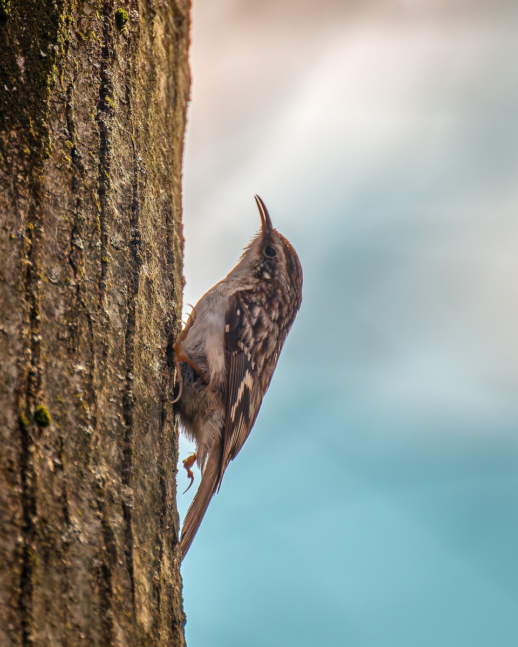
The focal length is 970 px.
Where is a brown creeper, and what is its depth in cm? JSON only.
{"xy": [232, 358], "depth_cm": 31.7}
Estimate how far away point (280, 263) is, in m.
0.361
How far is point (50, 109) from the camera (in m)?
0.208
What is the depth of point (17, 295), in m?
0.193
